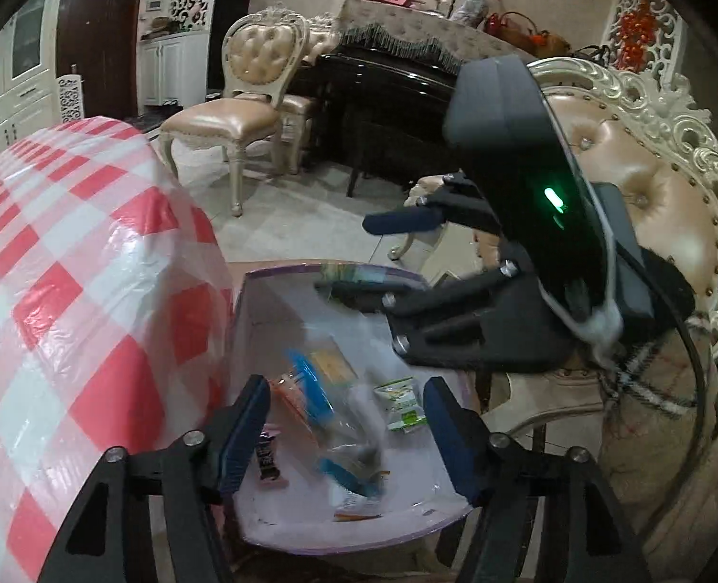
open purple-rimmed box position in the image	273,532
estimated depth of pixel 300,94	149 centimeters
pixel 456,438 distance from viewpoint	8 centimeters
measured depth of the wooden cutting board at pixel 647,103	wooden cutting board not visible
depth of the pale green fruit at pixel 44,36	not visible
